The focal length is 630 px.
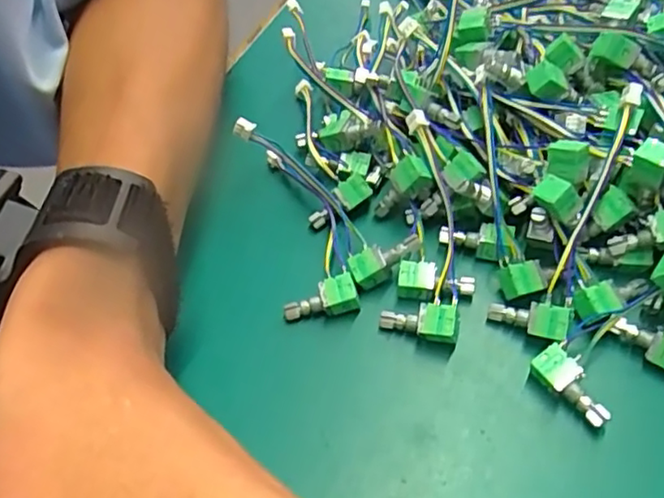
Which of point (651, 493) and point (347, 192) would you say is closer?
point (651, 493)

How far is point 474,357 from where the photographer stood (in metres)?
0.23

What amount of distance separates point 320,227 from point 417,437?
97 millimetres

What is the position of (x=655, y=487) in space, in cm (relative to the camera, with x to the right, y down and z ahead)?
(10.0, 7.4, 19.5)

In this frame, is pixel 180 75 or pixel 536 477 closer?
pixel 536 477

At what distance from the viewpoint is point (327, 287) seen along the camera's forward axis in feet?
0.78

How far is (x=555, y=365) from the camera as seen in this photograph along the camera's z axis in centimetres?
21.0

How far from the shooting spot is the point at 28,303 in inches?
6.52

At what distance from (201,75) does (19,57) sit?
0.07 metres

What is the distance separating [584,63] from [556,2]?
45 mm

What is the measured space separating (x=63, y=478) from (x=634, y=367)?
0.18 metres

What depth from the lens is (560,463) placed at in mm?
202

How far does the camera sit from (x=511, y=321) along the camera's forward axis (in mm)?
228

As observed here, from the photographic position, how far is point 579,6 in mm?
269

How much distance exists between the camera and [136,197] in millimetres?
197

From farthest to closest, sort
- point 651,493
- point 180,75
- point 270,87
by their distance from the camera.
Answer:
point 270,87
point 180,75
point 651,493

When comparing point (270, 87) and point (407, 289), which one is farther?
point (270, 87)

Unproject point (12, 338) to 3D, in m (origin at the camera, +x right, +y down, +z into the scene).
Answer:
(-0.081, 0.023, 0.159)

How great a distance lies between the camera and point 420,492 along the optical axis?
20.0cm

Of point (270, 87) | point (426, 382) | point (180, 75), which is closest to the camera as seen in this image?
point (426, 382)

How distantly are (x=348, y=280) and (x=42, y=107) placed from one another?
0.497 ft

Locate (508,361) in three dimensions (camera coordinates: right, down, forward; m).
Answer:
(0.063, 0.040, 0.225)

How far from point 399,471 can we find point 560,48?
0.17 m
